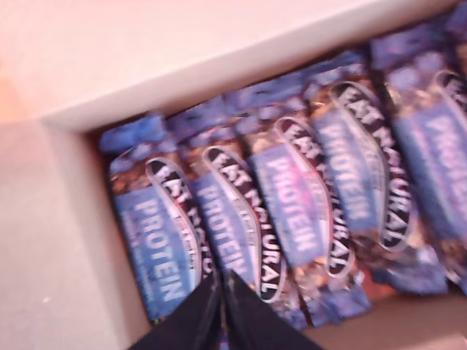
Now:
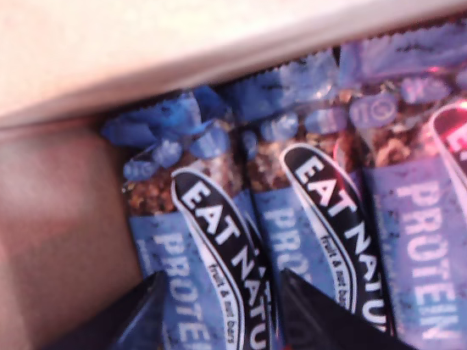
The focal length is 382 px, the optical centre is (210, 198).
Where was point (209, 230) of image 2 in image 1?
[172, 194]
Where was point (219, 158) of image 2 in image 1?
[171, 153]
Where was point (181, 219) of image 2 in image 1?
[154, 190]
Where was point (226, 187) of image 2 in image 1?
[177, 170]
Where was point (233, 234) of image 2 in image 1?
[186, 197]
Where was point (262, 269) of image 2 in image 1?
[202, 225]
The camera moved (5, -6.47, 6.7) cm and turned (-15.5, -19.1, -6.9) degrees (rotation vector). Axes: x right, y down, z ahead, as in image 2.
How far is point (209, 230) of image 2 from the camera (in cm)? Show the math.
Same point in image 1: (172, 194)
Lens distortion: small
With the camera's turn undone = (172, 194) rotated by (15.5, 19.1, 6.9) degrees = (310, 89)
Shift in y = 89 - 230 = -141 px
Pixels from centre = 89 - 198 = -109 px
Depth = (focal length × move down - pixels from centre × move ahead) / shift = (382 × (-6.47) - (-109) × 6.7) / (-141) = (-2471.54 - (-730.3)) / (-141) = -1741.24 / (-141) = 12.3 cm
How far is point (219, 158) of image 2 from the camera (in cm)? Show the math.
Same point in image 1: (171, 153)
Lens distortion: small
With the camera's turn undone = (171, 153) rotated by (15.5, 19.1, 6.9) degrees = (316, 42)
Shift in y = 42 - 158 = -116 px
Pixels from centre = 42 - 198 = -156 px
Depth = (focal length × move down - pixels from centre × move ahead) / shift = (382 × (-6.47) - (-156) × 6.7) / (-116) = (-2471.54 - (-1045.2)) / (-116) = -1426.34 / (-116) = 12.3 cm
